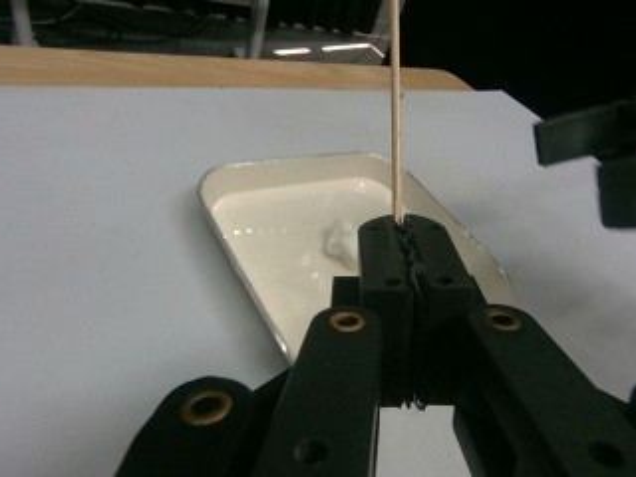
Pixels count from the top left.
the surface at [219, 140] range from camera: 0.304 meters
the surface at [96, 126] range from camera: 0.280 meters
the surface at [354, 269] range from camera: 0.246 meters
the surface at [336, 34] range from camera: 2.180 meters
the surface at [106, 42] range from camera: 1.565 meters
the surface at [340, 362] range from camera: 0.062 meters
